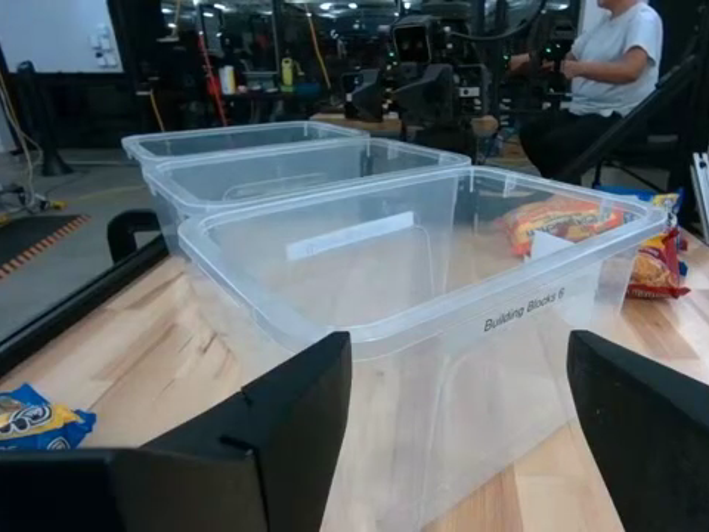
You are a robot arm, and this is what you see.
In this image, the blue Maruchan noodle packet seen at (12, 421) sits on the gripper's left.
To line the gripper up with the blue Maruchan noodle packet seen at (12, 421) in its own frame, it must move 12.6 centimetres down.
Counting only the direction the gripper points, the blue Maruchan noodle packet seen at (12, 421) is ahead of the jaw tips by 13.6 centimetres.
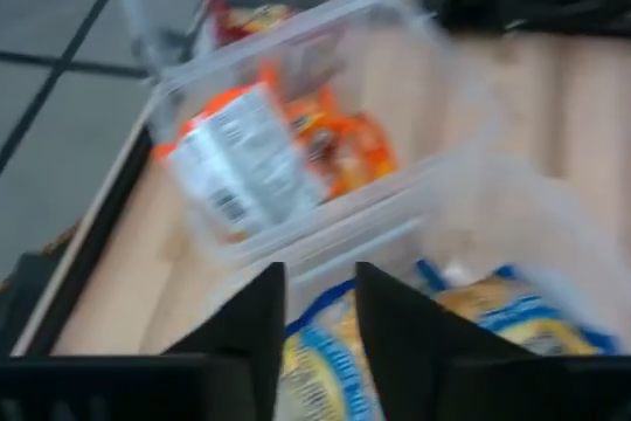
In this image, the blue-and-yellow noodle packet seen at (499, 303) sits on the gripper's right.
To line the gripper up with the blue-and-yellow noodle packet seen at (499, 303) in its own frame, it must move 9.3 centimetres down.
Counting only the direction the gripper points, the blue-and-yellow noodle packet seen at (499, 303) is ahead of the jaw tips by 12.9 centimetres.
